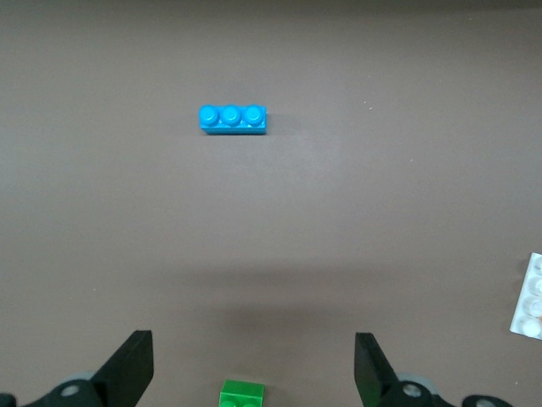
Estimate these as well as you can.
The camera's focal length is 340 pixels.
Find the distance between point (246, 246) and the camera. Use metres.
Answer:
~0.532 metres
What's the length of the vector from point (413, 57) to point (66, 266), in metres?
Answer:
~0.630 metres
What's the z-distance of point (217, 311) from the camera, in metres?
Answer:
~0.535 metres
